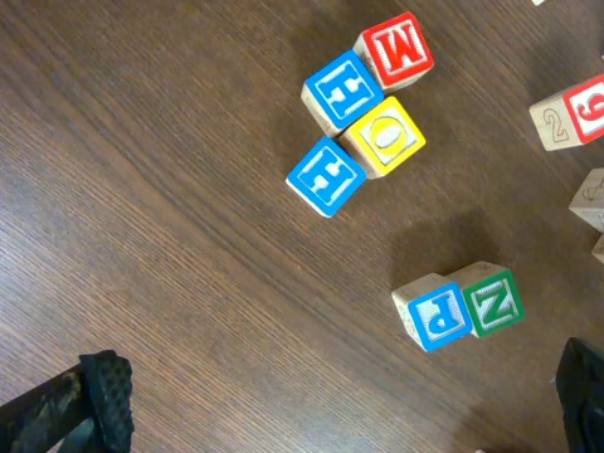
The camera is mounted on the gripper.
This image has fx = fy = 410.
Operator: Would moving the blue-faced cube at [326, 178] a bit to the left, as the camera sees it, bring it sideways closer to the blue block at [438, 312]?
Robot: No
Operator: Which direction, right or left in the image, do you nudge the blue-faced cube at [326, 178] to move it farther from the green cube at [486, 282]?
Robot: Left
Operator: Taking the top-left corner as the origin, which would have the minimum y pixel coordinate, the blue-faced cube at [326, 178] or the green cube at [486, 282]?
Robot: The blue-faced cube
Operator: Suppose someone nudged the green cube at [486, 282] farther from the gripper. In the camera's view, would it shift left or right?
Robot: Right
